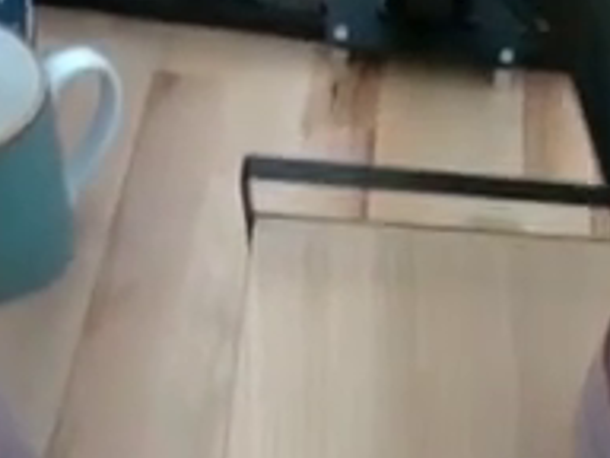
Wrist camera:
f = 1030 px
### Checking: how far is the spot at (417, 208) from my camera right now, in centimetres? Round it.
approximately 44 centimeters

### dist the spot at (262, 55) to the spot at (462, 39), in centimetres? Round it.
approximately 13 centimeters

### please estimate depth for the spot at (424, 227)
[centimetres] Round it.
approximately 44 centimeters

### Distance of the spot at (262, 55) from the lens, in centimetres? Round it.
approximately 71 centimeters

### I need to know which of the spot at (519, 17) and the spot at (58, 294) is farther from the camera.
the spot at (519, 17)

### Guess how far the spot at (325, 68) is from the lens. [centimetres] Round it.
approximately 70 centimeters

